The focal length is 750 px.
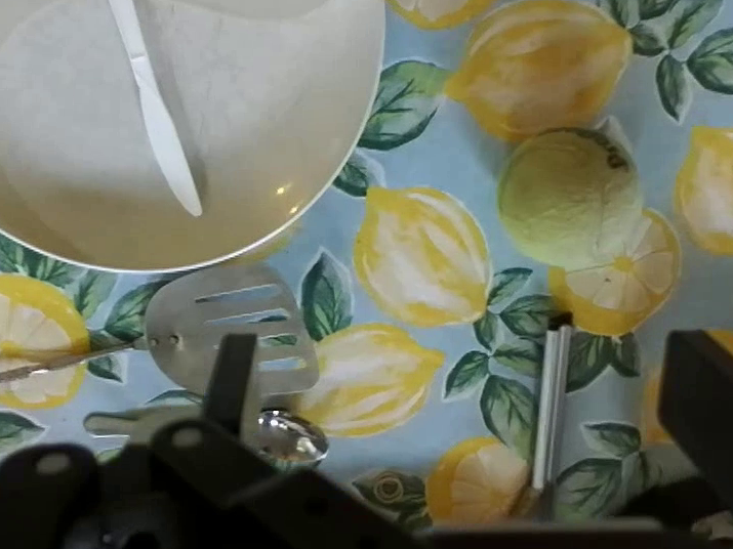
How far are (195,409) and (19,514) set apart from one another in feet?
1.058

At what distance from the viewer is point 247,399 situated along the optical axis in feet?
0.430

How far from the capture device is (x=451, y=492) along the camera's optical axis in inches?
17.84

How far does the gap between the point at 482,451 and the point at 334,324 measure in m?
0.121

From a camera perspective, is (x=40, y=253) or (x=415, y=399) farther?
(x=415, y=399)

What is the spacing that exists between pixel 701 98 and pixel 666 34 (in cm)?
4.1

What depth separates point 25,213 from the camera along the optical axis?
0.344 metres

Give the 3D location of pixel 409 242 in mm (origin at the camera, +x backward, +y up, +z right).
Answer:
(-403, 17, 23)

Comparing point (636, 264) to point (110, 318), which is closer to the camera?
point (110, 318)

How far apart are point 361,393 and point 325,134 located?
0.154 meters

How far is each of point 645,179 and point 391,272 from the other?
14.5 centimetres

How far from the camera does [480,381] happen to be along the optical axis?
0.437 meters

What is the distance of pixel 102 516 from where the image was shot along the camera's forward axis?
107 millimetres

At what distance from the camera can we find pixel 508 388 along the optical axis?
1.440 feet

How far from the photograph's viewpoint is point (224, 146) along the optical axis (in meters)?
0.360

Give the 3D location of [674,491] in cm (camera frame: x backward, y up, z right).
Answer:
(-47.4, -13.3, 18.8)

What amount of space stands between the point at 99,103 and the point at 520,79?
206 mm

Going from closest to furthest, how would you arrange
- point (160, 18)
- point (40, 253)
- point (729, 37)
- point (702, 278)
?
point (160, 18)
point (40, 253)
point (729, 37)
point (702, 278)

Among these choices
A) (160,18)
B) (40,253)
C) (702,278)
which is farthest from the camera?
(702,278)

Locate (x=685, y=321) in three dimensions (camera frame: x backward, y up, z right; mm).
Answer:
(-447, -27, 184)

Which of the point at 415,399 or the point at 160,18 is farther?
the point at 415,399

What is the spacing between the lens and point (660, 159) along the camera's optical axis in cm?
41.0

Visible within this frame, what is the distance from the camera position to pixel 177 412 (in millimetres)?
411
